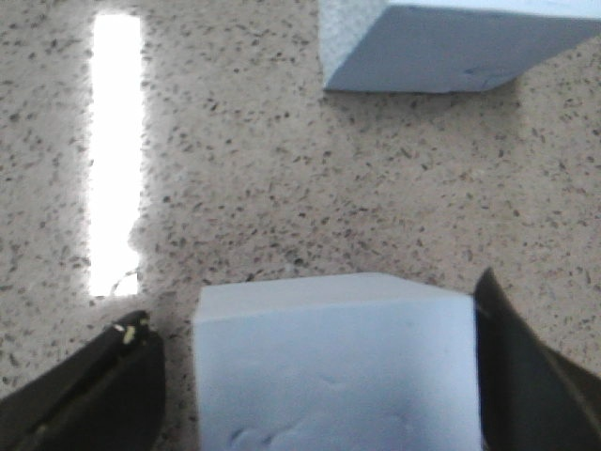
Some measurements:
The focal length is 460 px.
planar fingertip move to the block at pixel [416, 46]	27 mm to the right, then 69 mm up
